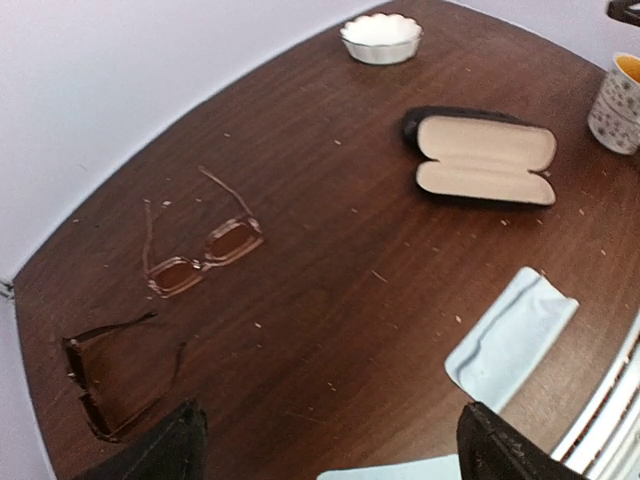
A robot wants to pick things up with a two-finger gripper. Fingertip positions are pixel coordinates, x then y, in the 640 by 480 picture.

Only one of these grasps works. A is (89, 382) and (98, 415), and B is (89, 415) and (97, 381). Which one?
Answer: B

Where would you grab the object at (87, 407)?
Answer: [[76, 409], [102, 378]]

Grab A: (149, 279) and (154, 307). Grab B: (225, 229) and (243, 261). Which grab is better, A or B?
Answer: B

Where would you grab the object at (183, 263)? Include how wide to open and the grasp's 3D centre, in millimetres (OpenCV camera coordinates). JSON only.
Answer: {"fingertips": [[195, 250], [204, 286]], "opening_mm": 51, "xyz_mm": [-146, 20, 362]}

